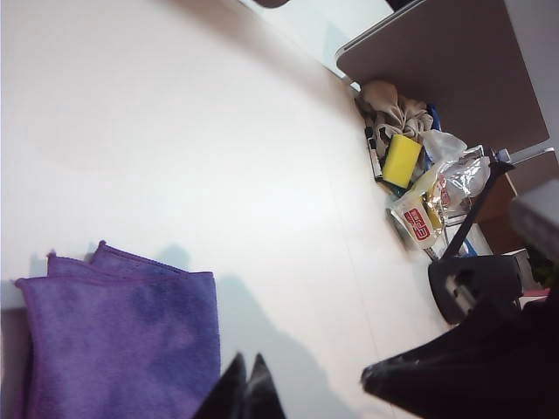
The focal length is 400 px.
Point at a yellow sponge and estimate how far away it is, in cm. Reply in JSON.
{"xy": [404, 150], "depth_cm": 87.1}
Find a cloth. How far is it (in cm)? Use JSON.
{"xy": [127, 345], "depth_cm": 29.2}
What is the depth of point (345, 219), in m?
0.682
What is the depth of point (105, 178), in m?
0.344
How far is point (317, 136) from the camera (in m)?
0.706
